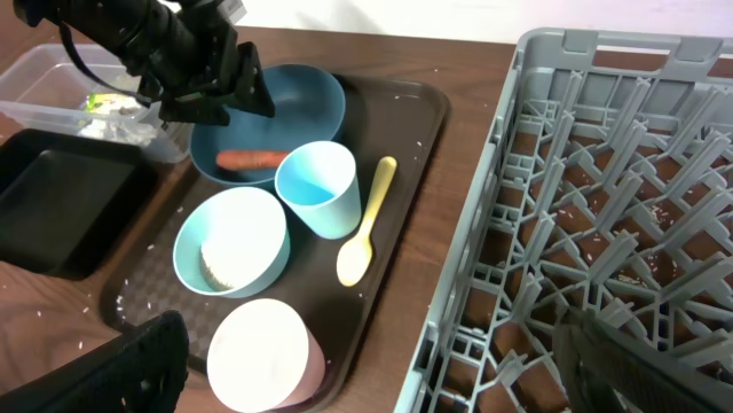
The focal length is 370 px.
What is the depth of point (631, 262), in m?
0.318
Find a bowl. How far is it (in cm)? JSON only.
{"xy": [237, 218], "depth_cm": 40.9}
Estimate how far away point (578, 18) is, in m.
0.459
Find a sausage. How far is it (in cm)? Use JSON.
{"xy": [235, 160], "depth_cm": 45.3}
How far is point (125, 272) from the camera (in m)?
0.429
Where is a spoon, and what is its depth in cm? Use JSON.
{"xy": [355, 254], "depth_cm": 37.9}
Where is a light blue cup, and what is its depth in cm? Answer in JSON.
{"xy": [316, 185], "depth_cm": 39.0}
